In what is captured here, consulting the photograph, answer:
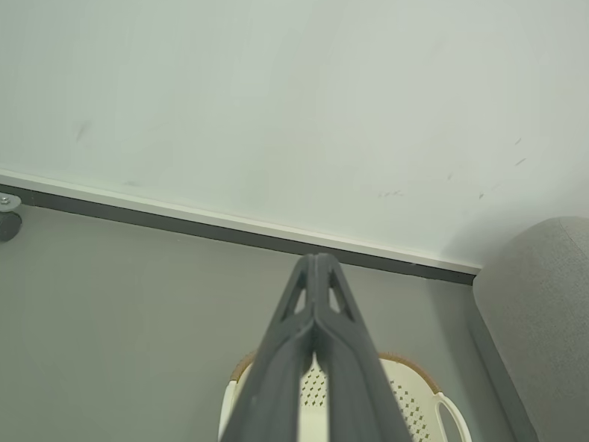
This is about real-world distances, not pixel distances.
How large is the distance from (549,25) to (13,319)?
969 mm

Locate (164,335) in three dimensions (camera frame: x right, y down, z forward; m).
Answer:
(-0.224, 0.197, 0.613)

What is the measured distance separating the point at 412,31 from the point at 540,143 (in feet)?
1.114

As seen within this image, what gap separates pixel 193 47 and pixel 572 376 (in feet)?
2.478

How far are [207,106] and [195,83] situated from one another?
0.041m

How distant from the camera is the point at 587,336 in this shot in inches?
18.76

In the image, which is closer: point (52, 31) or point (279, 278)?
point (52, 31)

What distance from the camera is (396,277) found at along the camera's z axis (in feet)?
2.815

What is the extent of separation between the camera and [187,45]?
1.918ft

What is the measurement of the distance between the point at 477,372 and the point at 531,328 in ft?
0.610

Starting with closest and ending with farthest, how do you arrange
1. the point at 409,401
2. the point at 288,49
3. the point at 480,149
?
the point at 409,401
the point at 288,49
the point at 480,149

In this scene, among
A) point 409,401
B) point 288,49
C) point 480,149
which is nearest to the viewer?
point 409,401

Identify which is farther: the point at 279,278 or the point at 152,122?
the point at 279,278

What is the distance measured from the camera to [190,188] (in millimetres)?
740

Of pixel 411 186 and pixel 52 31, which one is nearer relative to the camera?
pixel 52 31

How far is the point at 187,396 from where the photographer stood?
544mm

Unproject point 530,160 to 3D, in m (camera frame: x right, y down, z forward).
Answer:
(0.466, -0.120, 0.692)

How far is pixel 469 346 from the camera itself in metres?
0.741

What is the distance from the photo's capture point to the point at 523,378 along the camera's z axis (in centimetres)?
54.9

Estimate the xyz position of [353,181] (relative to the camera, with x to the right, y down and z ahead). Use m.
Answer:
(0.119, -0.079, 0.726)

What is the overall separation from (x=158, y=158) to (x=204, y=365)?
39.0 cm

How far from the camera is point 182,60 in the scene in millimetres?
598

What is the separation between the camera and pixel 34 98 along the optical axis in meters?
0.635
